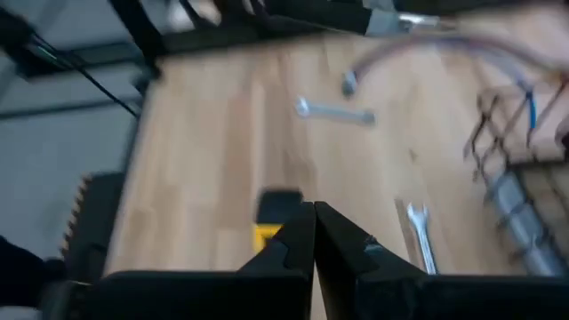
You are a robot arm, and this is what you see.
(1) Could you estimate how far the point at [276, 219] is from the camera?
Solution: about 27.6 cm
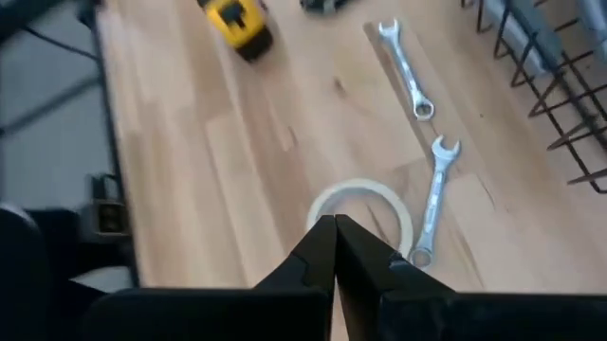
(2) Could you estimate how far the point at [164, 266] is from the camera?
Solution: about 36.7 cm
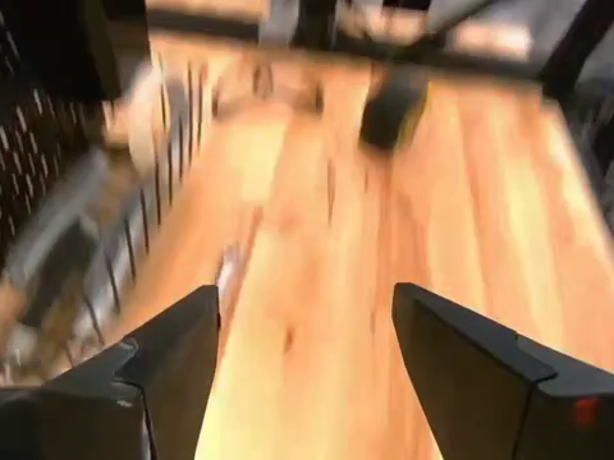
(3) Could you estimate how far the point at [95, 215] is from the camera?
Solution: about 36.2 cm
